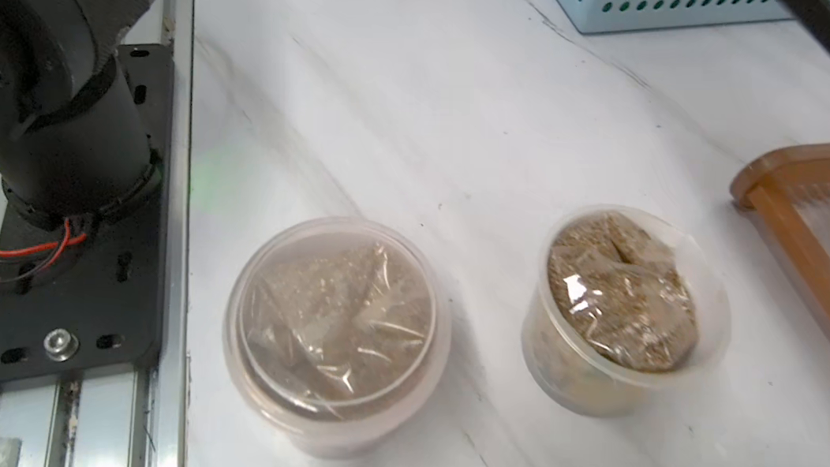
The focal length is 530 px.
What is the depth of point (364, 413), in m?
0.175
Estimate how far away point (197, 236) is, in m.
0.272
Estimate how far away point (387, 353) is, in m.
0.184
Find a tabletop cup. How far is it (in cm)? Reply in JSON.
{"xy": [335, 333], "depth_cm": 18.6}
